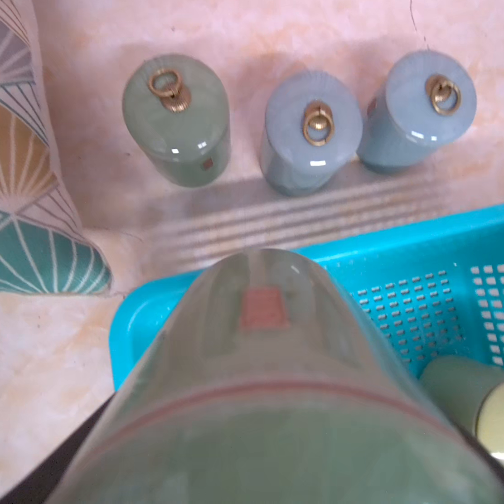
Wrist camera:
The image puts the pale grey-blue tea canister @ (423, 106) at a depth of 25.2 centimetres.
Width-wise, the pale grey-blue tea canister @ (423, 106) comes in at 7.5 centimetres.
